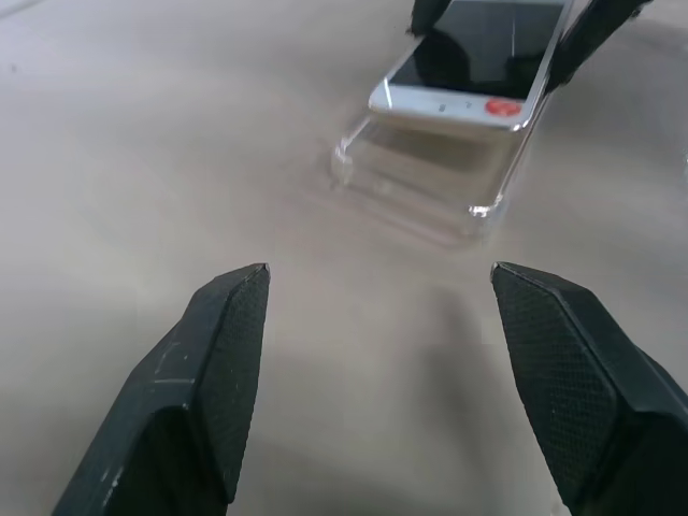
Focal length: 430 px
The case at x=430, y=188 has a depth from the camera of 0.147 m.
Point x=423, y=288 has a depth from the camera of 0.119 m.
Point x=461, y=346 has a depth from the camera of 0.106 m.
